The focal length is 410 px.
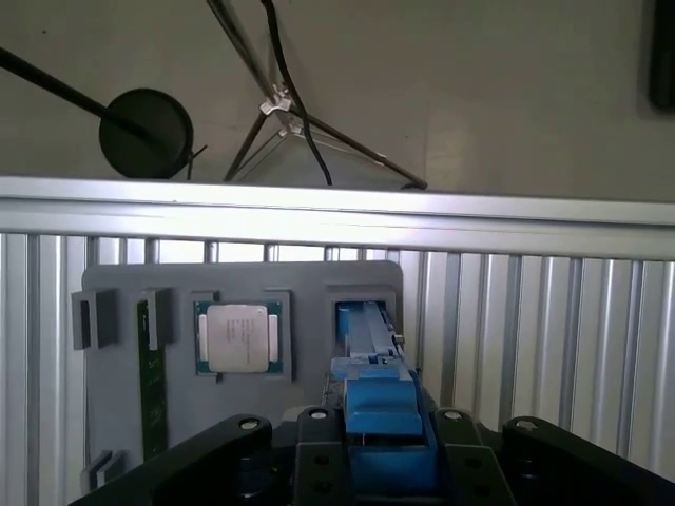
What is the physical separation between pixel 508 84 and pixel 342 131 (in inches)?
17.57

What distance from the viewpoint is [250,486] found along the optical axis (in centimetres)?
9.4

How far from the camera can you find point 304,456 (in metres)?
0.083

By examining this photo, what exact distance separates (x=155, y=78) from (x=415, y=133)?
27.07 inches

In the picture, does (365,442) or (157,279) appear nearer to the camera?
(365,442)

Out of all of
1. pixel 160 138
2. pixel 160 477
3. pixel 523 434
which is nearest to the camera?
pixel 160 477

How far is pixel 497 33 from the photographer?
1050 millimetres

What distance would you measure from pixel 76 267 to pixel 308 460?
0.257 m

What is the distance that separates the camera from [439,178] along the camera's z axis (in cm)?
107.1

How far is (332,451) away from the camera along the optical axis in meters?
0.085

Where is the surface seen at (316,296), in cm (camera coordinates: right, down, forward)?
(-1.4, 2.6, 26.2)

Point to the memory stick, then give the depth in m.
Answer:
(153, 381), 0.253 m

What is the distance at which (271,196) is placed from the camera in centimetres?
26.8

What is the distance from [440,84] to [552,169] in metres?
0.364

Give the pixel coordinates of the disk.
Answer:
(344, 319)

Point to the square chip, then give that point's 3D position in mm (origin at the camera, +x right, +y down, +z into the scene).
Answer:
(237, 337), at (-62, 50, 251)

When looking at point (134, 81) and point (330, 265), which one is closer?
point (330, 265)

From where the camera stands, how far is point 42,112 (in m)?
1.083

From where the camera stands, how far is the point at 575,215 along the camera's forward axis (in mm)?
267

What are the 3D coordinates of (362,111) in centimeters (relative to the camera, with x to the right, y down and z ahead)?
(5.9, -37.1, 105.9)
